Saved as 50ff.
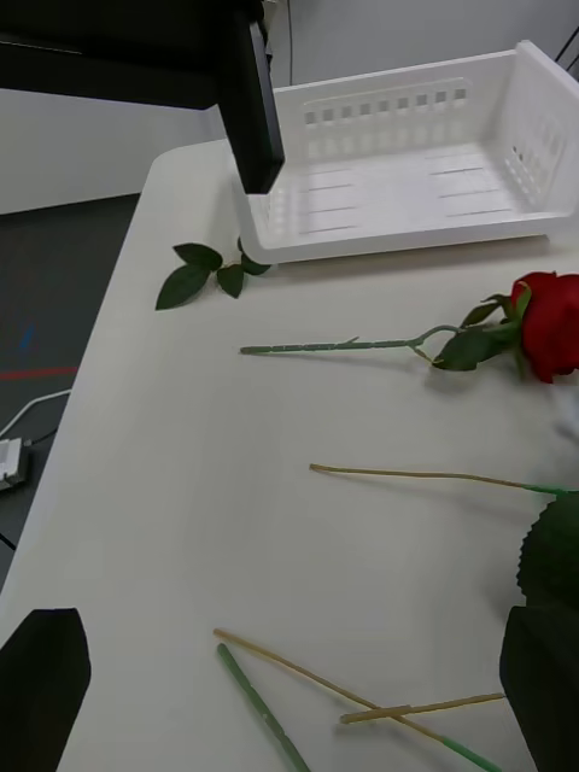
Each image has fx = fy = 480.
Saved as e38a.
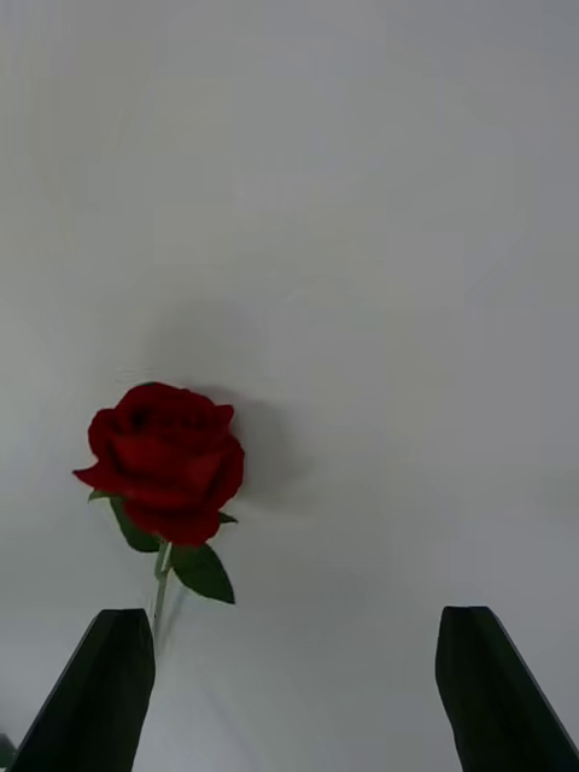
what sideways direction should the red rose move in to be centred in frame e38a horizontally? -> right
